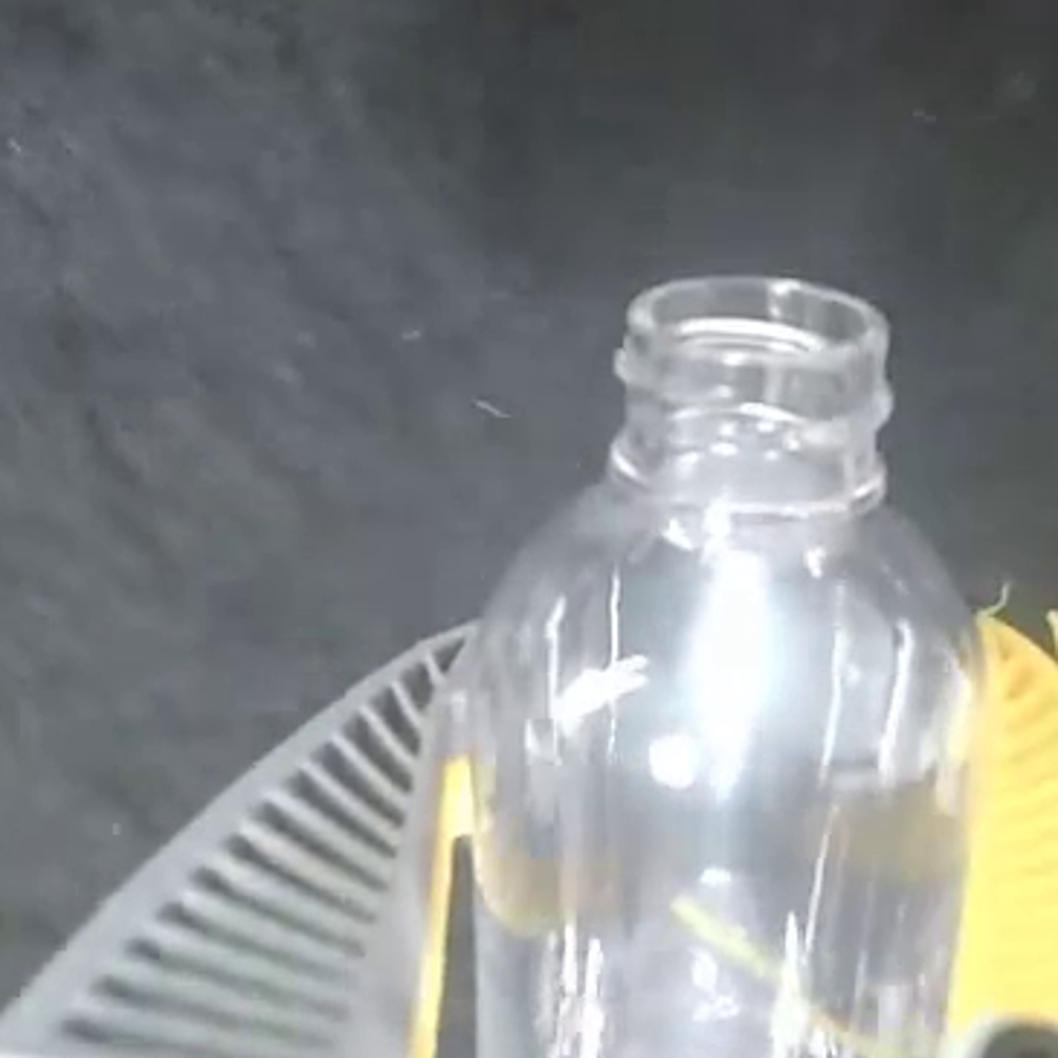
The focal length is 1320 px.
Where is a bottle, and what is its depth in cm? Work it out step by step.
Location: (720, 676)
Opposite edges: (459, 730), (966, 730)
Apparent size = 966 - 459 = 507 px
Physical size: about 4.2 cm
Distance from the camera = focal length * physical size / apparent size = 1320 * 4.2 / 507 = 10.9 cm
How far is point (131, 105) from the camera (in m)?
0.138
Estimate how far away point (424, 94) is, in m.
0.141
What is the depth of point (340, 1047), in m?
0.082
